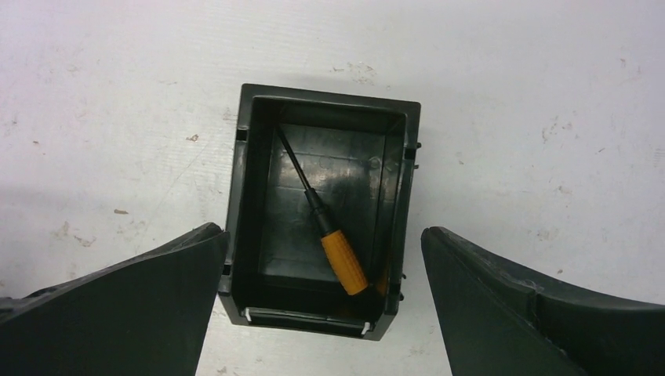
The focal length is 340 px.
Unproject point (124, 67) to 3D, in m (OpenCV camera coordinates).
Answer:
(-0.182, -0.106, 0.299)

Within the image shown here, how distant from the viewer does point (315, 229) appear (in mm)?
298

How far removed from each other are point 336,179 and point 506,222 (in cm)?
15.5

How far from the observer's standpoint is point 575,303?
61mm

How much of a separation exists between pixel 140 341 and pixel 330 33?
0.925 ft

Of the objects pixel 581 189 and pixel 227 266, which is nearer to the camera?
pixel 227 266

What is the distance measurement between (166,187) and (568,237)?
0.360 m

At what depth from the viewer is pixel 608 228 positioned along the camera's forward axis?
301 mm

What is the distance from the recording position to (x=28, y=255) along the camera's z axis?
0.300m

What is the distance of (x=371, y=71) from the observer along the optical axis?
0.300 m

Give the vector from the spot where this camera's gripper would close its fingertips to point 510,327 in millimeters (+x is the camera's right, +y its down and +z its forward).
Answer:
(45, 14, -72)

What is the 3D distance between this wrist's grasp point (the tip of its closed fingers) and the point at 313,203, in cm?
14.6

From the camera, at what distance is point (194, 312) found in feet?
0.378

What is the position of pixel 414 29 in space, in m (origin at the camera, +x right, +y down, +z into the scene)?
(0.075, -0.140, 0.300)

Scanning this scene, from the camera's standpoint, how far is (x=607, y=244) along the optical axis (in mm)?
301

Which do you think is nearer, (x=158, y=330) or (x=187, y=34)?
(x=158, y=330)

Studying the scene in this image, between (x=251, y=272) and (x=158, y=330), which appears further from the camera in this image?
(x=251, y=272)

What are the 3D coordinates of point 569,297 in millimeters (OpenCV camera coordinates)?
(50, 23, 70)

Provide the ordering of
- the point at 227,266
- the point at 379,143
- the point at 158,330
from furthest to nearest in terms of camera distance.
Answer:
the point at 379,143 → the point at 227,266 → the point at 158,330

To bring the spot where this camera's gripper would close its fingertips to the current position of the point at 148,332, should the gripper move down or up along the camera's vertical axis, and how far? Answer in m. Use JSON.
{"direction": "down", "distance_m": 0.019}

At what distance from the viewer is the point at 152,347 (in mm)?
88

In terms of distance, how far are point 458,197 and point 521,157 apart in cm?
6.7

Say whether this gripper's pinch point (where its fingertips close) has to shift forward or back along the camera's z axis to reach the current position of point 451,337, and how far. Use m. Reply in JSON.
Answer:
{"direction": "back", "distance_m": 0.035}

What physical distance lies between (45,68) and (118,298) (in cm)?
33.2

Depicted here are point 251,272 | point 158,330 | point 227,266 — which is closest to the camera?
point 158,330

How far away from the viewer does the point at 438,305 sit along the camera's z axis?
12.8 centimetres

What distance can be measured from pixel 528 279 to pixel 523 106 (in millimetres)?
266
